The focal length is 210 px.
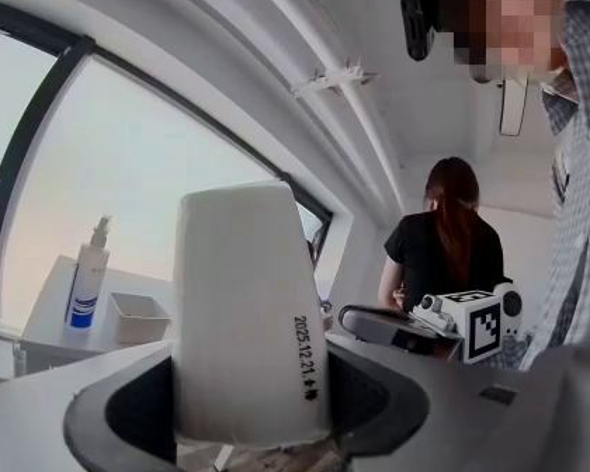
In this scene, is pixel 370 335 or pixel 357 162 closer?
pixel 370 335

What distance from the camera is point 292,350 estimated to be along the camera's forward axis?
0.089m

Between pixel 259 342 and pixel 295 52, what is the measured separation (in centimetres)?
121.0

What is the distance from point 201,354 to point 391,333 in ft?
0.707

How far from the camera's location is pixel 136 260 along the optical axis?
99.7 cm

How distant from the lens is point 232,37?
0.762 m

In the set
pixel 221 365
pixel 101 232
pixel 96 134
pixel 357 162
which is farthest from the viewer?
pixel 357 162

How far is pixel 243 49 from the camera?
0.839m

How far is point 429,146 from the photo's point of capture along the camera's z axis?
2713 millimetres

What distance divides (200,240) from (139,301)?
1.661 feet

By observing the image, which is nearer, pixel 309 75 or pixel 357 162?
pixel 309 75

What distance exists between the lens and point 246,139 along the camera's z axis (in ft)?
4.392

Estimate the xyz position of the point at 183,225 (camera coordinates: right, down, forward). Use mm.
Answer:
(-57, -5, 98)

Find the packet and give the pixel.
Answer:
(243,305)

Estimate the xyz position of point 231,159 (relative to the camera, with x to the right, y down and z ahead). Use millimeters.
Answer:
(-435, -542, 1383)

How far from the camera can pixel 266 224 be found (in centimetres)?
10.5

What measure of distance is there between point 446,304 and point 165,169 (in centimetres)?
131.7

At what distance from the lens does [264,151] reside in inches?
56.38
